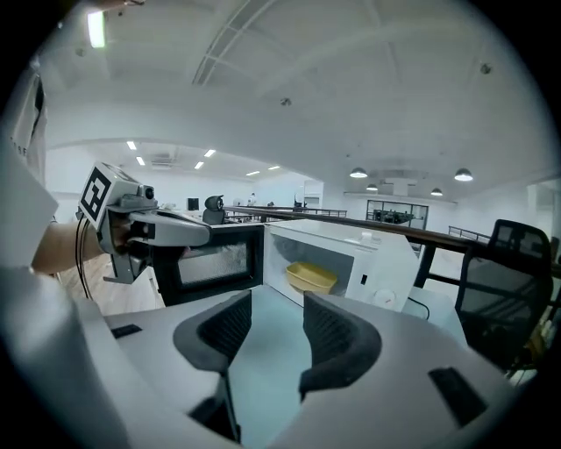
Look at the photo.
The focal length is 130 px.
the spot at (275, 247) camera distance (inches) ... 19.7
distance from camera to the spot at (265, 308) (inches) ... 14.8
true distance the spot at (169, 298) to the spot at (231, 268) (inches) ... 8.6
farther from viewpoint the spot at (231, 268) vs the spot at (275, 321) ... spot at (231, 268)
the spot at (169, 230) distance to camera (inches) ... 4.8
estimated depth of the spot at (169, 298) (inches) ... 11.6
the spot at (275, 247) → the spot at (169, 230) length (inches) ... 15.8
